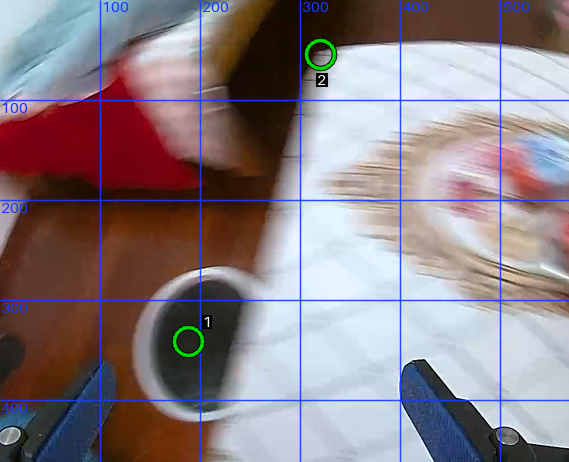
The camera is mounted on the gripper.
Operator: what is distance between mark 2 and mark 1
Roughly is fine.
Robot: 111 cm.
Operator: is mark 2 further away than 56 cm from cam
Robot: Yep.
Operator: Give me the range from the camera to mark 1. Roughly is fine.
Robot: 62 cm.
